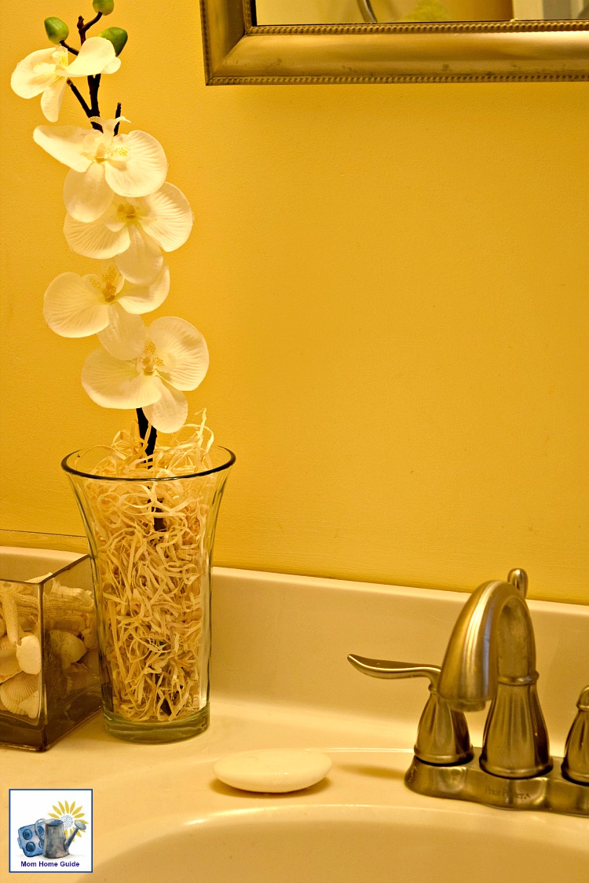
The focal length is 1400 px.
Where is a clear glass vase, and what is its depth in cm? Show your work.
Location: (151, 588)
Endpoints: (147, 464), (157, 739)
Span in pixels = sqrt((157 - 147)^2 + (739 - 464)^2) = 275 px
Actual span ≈ 20.0 cm
Distance = focal length * actual span / span in pixels = 1400 * 20.0 / 275 = 101.8 cm
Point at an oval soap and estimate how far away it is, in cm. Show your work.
Location: (273, 770)
Endpoints: (214, 771), (331, 768)
Span in pixels = sqrt((331 - 214)^2 + (771 - 768)^2) = 117 px
Actual span ≈ 8.1 cm
Distance = focal length * actual span / span in pixels = 1400 * 8.1 / 117 = 96.9 cm
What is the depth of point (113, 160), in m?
0.94
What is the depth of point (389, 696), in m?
1.06
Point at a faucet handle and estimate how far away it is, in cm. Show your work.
Location: (434, 716)
Endpoints: (353, 654), (466, 761)
Span in pixels = sqrt((466 - 353)^2 + (761 - 654)^2) = 156 px
Actual span ≈ 10.8 cm
Distance = focal length * actual span / span in pixels = 1400 * 10.8 / 156 = 96.9 cm
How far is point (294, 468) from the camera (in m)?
1.09
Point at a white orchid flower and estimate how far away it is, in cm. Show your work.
Location: (104, 164)
Endpoints: (34, 140), (165, 173)
Span in pixels = sqrt((165 - 34)^2 + (173 - 140)^2) = 135 px
Actual span ≈ 9.1 cm
Distance = focal length * actual span / span in pixels = 1400 * 9.1 / 135 = 94.4 cm
